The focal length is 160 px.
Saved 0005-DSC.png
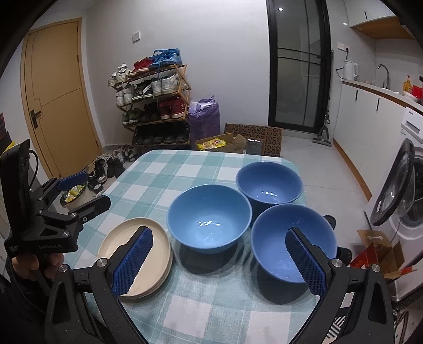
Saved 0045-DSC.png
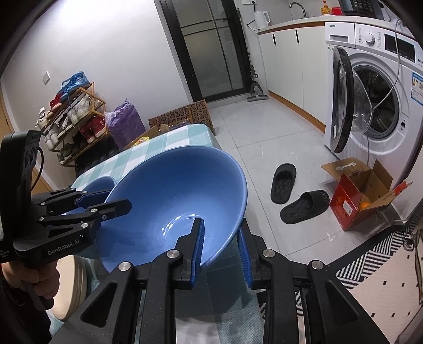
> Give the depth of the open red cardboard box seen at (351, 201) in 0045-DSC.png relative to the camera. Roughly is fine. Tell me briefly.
47 cm from the camera.
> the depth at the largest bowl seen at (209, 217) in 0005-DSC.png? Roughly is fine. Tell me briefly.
Somewhere near 39 cm.
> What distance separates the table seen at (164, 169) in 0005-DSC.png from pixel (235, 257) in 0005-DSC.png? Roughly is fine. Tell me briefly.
Best guess: 43 cm.
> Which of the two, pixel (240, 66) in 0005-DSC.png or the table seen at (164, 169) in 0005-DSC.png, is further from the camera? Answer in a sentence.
That would be pixel (240, 66) in 0005-DSC.png.
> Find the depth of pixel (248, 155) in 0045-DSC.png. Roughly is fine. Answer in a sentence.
It's about 107 cm away.
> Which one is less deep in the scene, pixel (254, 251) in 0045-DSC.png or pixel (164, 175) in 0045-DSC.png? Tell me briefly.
Pixel (254, 251) in 0045-DSC.png, by the look of it.
